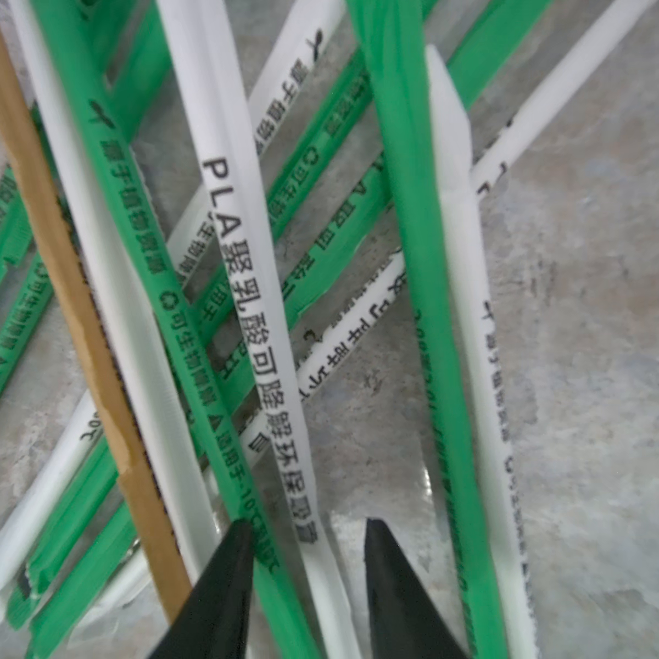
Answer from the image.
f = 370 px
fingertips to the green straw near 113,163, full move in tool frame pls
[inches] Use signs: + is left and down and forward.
1.8, -3.2, 1.0
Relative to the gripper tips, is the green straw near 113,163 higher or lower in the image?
higher
